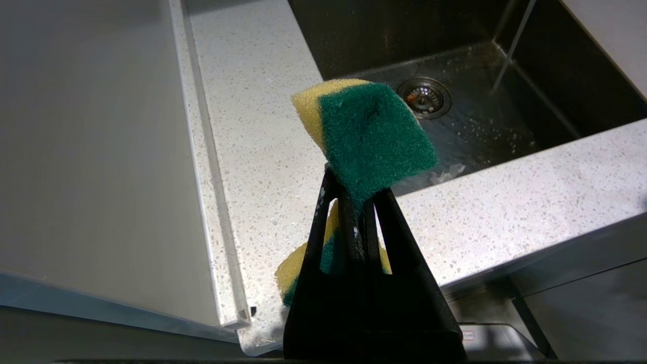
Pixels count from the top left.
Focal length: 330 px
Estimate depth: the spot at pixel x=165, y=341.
0.222 m
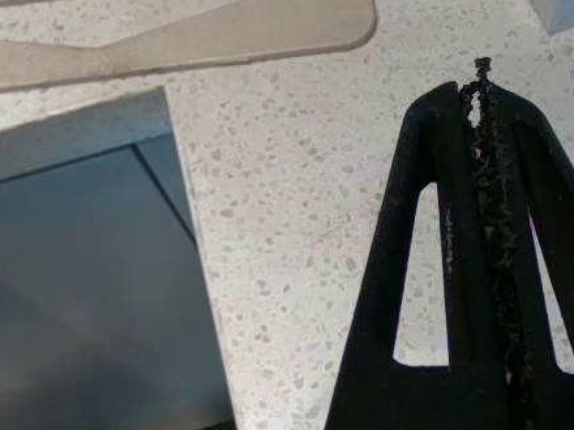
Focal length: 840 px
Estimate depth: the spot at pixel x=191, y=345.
0.678 m
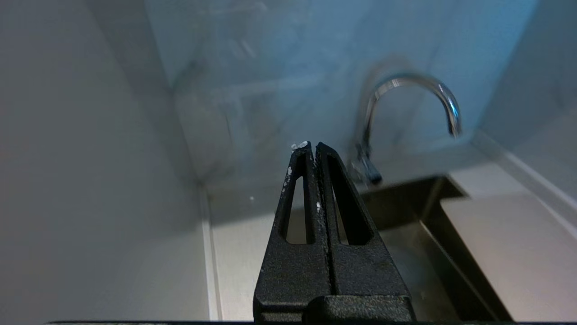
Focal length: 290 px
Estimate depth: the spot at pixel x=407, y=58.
0.703 m
